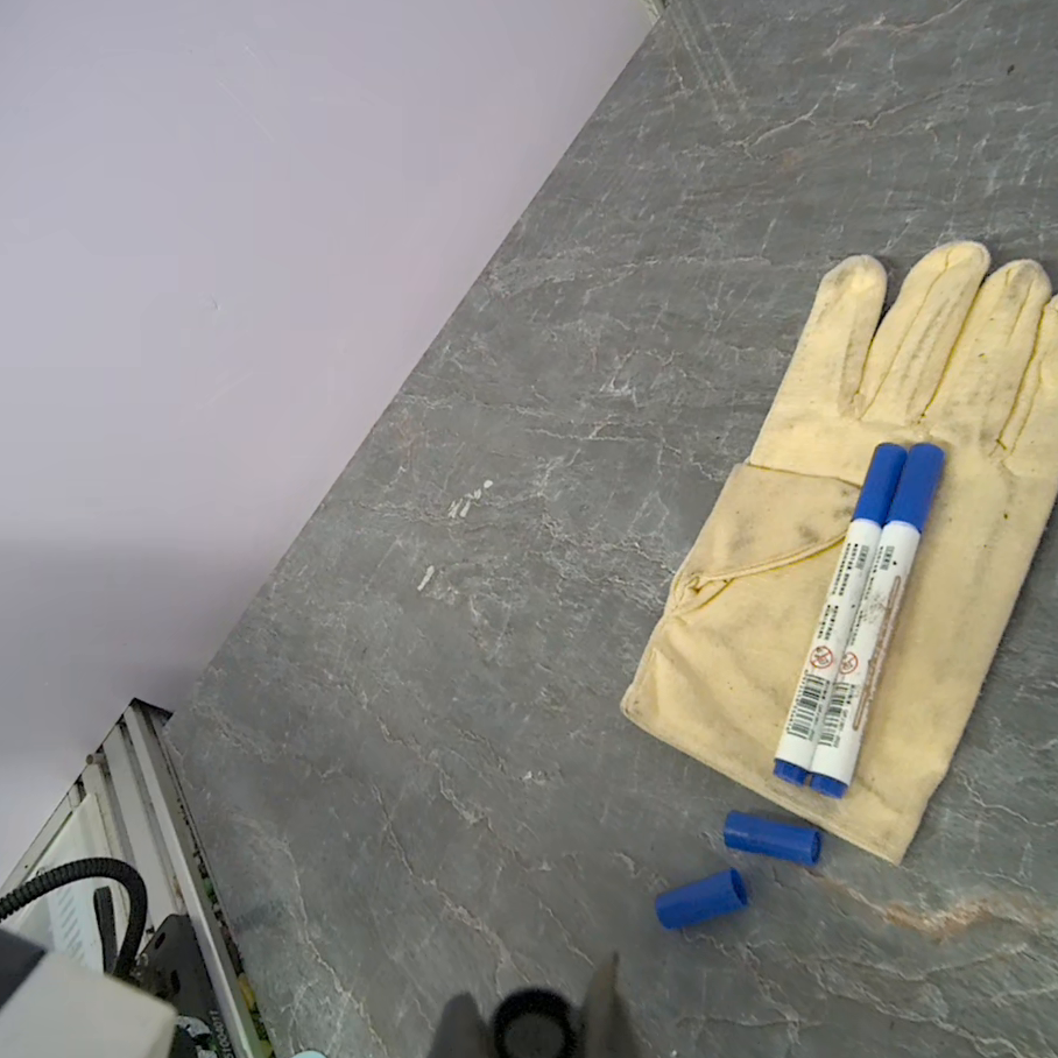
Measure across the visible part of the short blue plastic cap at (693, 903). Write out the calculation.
True size ≈ 3.6 cm
Endpoints: (657, 915), (745, 886)
Size in the image = √((745 - 657)² + (915 - 886)²) = 93 px
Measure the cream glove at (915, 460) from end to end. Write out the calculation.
True size ≈ 23.4 cm
Endpoints: (753, 789), (1013, 262)
Size in the image = √((1013 - 753)² + (789 - 262)²) = 588 px
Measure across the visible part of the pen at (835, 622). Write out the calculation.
True size ≈ 13.6 cm
Endpoints: (786, 779), (892, 444)
Size in the image = √((892 - 786)² + (779 - 444)²) = 351 px
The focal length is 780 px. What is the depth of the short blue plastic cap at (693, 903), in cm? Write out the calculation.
Depth = focal length × true size / size in the image = 780 × 3.6 / 93 = 30.2 cm
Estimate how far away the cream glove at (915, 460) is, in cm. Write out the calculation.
Depth = focal length × true size / size in the image = 780 × 23.4 / 588 = 31.0 cm
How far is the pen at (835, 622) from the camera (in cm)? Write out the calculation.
Depth = focal length × true size / size in the image = 780 × 13.6 / 351 = 30.2 cm
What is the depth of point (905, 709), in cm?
29.2
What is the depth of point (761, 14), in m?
0.540
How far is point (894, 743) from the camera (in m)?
0.290
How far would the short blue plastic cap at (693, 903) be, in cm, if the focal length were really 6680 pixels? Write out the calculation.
Depth = focal length × true size / size in the image = 6680 × 3.6 / 93 = 258.6 cm
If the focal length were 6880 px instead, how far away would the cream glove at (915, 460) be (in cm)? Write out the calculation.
Depth = focal length × true size / size in the image = 6880 × 23.4 / 588 = 273.8 cm
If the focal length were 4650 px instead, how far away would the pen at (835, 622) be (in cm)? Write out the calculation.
Depth = focal length × true size / size in the image = 4650 × 13.6 / 351 = 180.2 cm
